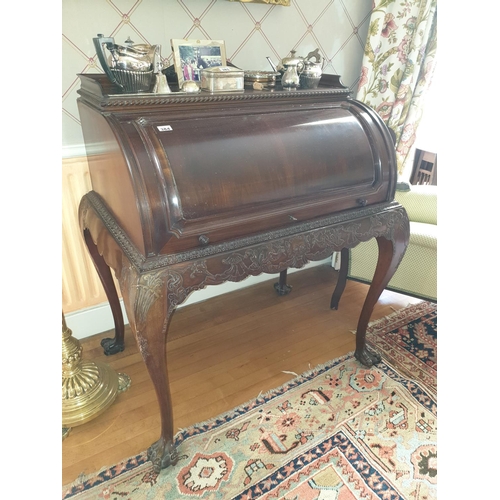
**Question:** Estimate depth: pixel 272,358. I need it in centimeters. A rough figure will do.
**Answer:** 245 cm

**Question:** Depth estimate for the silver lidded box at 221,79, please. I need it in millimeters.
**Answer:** 1870 mm

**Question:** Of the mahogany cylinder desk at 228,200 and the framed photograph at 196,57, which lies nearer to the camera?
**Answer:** the mahogany cylinder desk

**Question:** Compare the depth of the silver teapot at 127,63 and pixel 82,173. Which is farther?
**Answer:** pixel 82,173

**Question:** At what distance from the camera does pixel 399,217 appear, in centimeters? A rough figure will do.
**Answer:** 208 cm

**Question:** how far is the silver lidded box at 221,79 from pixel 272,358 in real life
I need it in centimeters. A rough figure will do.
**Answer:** 125 cm

